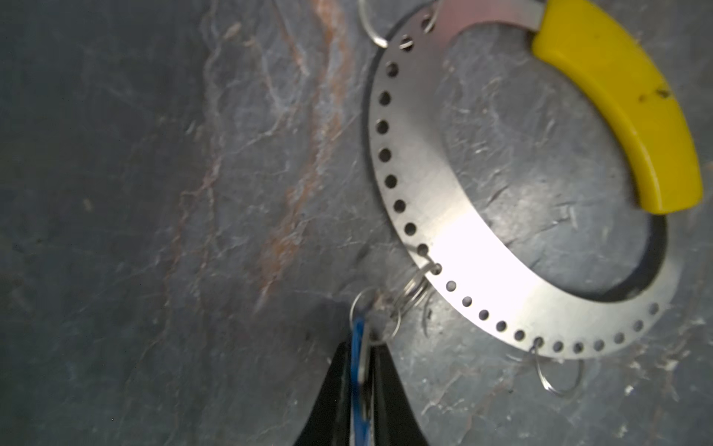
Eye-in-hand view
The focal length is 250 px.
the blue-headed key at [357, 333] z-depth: 3.6in
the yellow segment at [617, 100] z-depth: 3.2in
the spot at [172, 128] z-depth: 3.1in
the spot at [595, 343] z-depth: 4.0in
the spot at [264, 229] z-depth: 3.4in
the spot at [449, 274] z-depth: 3.6in
